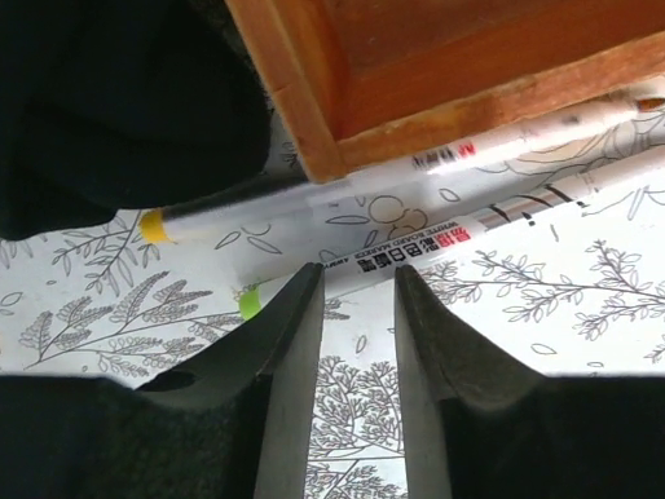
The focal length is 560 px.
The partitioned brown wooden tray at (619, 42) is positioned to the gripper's right.
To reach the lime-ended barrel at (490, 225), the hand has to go right.
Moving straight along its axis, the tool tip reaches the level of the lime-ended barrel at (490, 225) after 1.0 centimetres.
